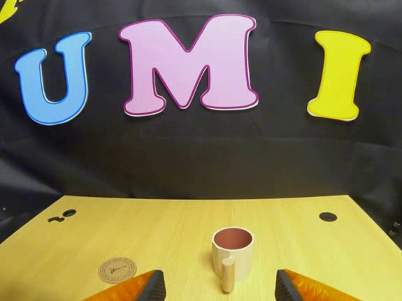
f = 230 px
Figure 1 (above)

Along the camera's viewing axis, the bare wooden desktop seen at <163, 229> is 56.3 centimeters out.
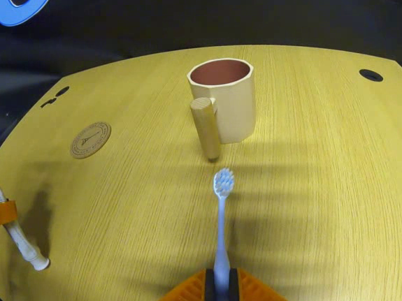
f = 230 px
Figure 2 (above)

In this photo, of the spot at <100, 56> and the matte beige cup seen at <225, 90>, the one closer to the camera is the matte beige cup seen at <225, 90>.
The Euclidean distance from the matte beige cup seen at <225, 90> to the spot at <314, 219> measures 17.9 centimeters.
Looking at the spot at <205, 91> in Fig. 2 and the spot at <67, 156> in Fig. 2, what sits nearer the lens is the spot at <205, 91> in Fig. 2.
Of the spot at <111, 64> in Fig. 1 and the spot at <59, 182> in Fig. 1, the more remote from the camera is the spot at <59, 182> in Fig. 1.
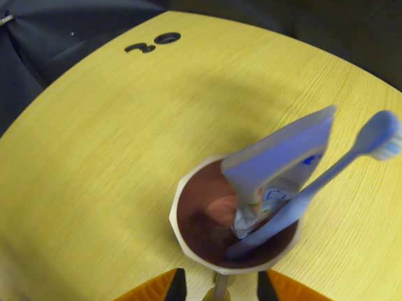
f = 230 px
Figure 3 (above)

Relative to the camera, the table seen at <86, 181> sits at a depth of 25.0 centimeters.
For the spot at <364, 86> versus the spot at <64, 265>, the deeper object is the spot at <364, 86>.
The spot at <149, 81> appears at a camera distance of 32.8 centimeters.
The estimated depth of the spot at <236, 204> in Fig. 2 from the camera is 23.2 centimeters.
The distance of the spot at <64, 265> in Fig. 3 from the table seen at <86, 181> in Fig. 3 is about 12.2 centimeters.
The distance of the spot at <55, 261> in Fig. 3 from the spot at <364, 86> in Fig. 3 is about 54.1 centimeters.
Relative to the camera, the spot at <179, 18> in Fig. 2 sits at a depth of 46.4 centimeters.
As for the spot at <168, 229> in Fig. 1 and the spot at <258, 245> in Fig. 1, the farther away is the spot at <168, 229> in Fig. 1.
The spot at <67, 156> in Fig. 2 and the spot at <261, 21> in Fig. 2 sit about 52.4 centimeters from each other.
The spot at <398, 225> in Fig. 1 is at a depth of 49.2 centimeters.
